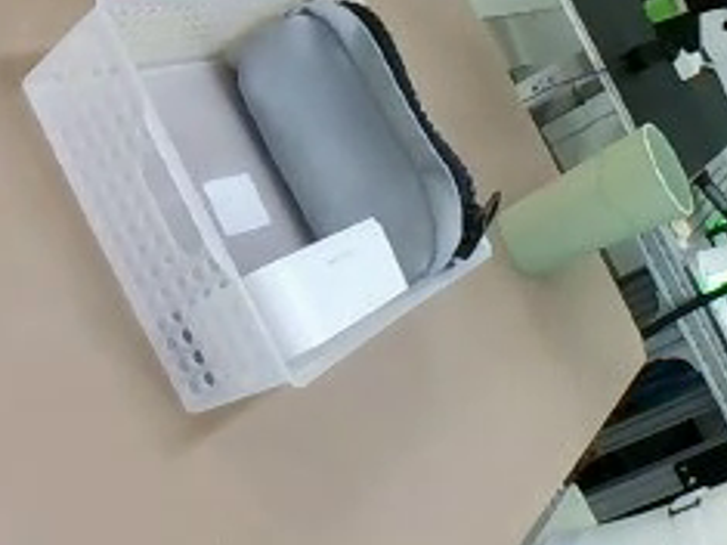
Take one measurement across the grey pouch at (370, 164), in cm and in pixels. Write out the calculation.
Physical size ~ 18.7 cm
Opposite edges: (276, 20), (439, 268)
Apparent size = sqrt((439 - 276)**2 + (268 - 20)**2) = 297 px
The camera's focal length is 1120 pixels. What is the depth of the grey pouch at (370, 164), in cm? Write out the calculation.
Depth = focal length * physical size / apparent size = 1120 * 18.7 / 297 = 70.5 cm
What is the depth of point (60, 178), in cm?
54.7
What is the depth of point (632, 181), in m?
0.950
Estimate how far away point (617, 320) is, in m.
1.155
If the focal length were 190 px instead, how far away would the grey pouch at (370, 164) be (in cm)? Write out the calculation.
Depth = focal length * physical size / apparent size = 190 * 18.7 / 297 = 12.0 cm
